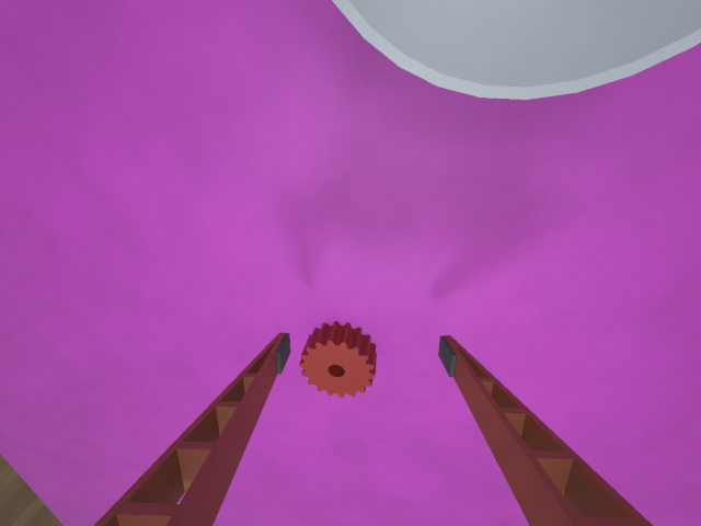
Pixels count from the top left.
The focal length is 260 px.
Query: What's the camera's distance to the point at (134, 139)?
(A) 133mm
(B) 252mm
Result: A
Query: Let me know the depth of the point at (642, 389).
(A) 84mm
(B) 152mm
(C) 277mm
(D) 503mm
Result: B
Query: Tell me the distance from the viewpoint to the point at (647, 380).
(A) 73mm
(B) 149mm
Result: B
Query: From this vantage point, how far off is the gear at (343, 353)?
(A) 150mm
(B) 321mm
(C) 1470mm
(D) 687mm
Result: A
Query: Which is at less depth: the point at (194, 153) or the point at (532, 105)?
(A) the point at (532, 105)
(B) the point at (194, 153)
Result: A
